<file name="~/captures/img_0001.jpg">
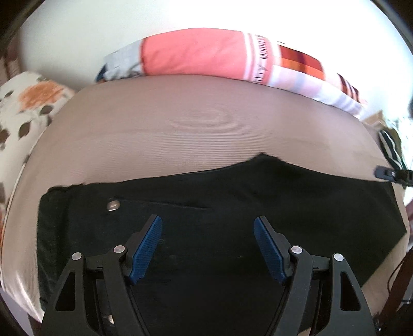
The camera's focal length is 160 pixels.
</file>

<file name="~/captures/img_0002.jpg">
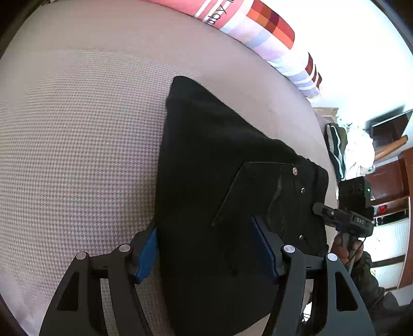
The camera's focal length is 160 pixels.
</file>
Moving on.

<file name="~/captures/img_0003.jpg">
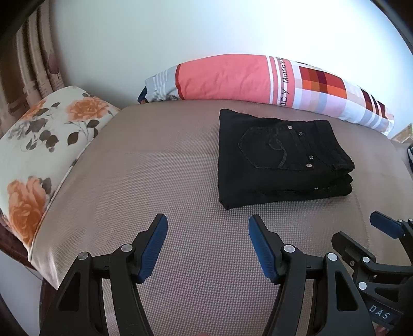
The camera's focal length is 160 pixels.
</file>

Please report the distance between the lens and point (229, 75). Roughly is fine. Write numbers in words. Forty-one centimetres
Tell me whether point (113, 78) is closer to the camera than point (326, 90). No
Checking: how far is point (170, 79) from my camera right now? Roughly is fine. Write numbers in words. Forty-seven centimetres
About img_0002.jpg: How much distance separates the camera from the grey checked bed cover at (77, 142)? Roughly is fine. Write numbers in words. Nine centimetres
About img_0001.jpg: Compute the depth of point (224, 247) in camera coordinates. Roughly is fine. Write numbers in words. Fifteen centimetres
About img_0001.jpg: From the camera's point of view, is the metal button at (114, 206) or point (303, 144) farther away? Point (303, 144)
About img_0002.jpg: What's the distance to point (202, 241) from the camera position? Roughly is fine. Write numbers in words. Twelve centimetres
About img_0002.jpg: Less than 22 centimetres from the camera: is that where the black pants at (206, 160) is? Yes
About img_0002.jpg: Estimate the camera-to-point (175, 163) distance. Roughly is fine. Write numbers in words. Thirteen centimetres
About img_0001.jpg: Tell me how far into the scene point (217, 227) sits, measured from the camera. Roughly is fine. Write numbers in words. Sixteen centimetres
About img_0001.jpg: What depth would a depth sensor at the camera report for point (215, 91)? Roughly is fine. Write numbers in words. Thirty-four centimetres
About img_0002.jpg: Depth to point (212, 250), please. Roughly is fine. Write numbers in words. Twelve centimetres
